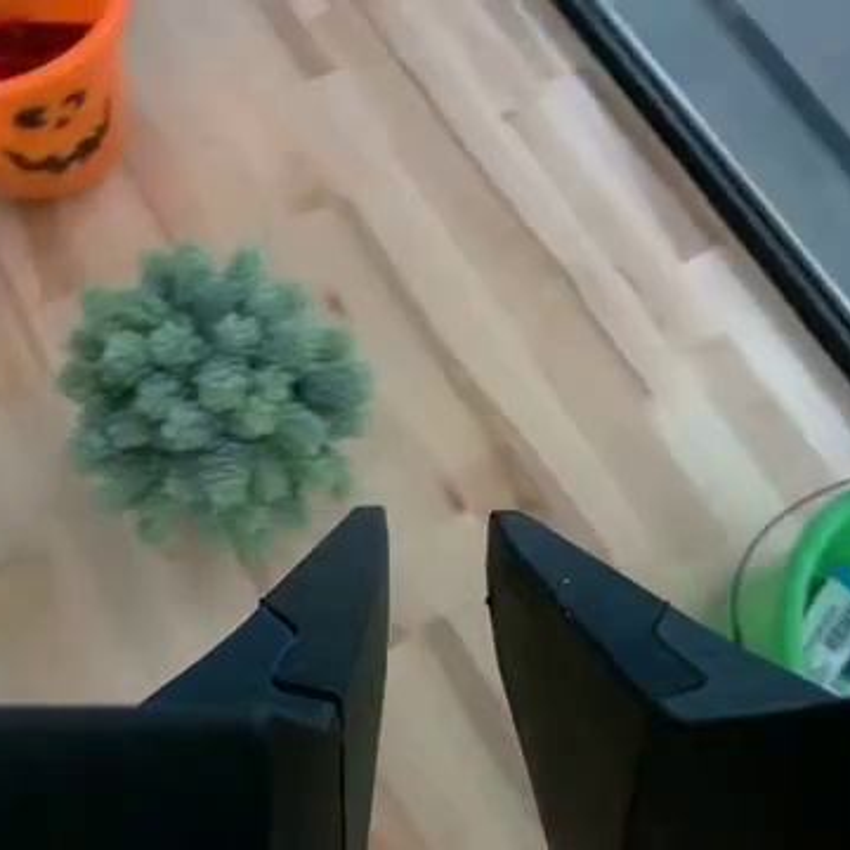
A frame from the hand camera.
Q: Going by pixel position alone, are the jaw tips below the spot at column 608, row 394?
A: yes
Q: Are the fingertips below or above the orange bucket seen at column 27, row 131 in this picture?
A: below
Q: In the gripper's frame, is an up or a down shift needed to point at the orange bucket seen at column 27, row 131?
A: up
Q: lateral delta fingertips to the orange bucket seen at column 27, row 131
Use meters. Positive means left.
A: 0.20
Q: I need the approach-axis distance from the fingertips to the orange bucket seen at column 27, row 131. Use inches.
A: 13
